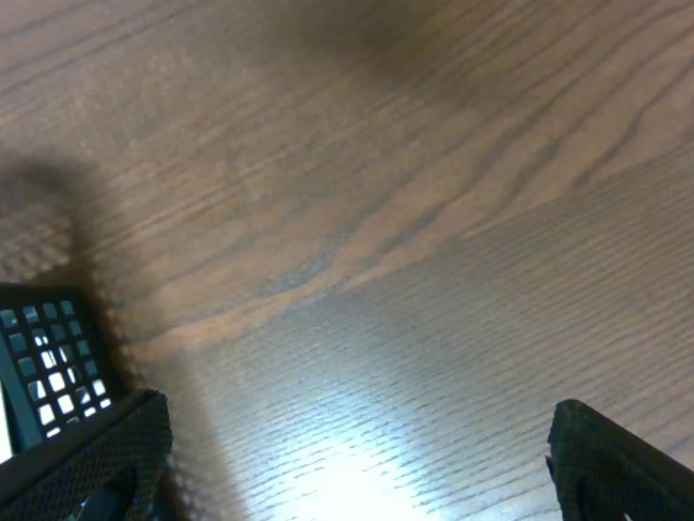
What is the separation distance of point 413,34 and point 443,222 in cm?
10.9

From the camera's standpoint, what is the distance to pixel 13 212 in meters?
0.30

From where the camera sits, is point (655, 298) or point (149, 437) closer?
point (149, 437)

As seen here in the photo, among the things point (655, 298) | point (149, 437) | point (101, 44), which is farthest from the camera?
point (101, 44)

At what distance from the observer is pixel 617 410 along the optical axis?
263 millimetres

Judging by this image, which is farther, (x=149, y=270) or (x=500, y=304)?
(x=149, y=270)

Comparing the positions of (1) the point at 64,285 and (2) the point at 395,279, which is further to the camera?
(1) the point at 64,285

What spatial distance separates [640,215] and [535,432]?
136mm

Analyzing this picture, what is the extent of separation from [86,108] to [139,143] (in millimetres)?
41

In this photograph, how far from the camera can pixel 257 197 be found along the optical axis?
0.926 ft

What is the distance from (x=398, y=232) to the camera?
0.27 metres

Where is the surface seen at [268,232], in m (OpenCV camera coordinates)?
(-0.046, -0.016, 0.282)

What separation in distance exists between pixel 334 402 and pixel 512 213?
5.93 inches

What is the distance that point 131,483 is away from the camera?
0.269 ft

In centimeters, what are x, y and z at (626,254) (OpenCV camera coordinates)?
(15.6, -0.3, 25.9)

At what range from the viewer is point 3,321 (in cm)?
21.5

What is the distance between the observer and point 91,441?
7.3 centimetres

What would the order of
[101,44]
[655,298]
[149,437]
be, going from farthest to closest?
[101,44], [655,298], [149,437]

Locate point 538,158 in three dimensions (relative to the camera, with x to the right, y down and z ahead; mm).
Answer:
(108, -57, 263)

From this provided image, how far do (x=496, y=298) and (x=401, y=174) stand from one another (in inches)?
3.51

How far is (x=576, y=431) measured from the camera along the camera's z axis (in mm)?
83

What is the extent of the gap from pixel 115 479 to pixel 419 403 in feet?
0.72

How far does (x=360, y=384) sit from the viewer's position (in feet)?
0.92
